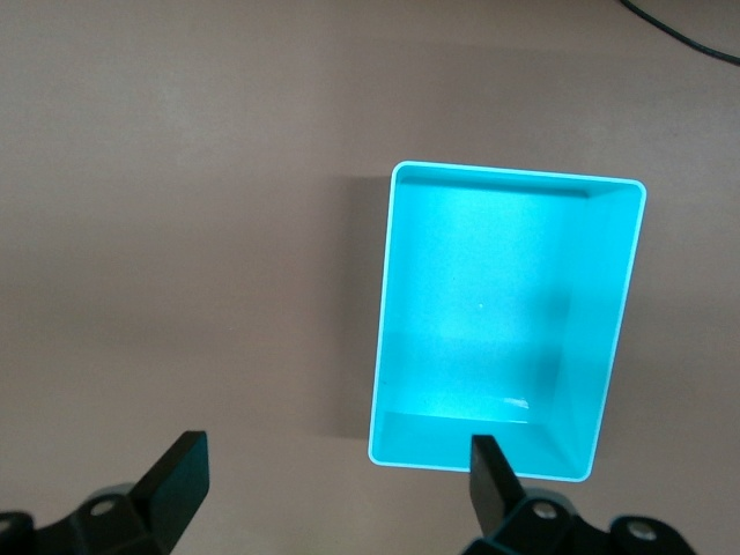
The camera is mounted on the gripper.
Query: Can the camera see the bin right now? Yes or no?
Result: Yes
Query: How far from the camera would you say the surface at (126, 439) is?
Result: It's roughly 59.9 cm from the lens.
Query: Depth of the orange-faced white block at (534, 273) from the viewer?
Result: There isn't an orange-faced white block in this view.
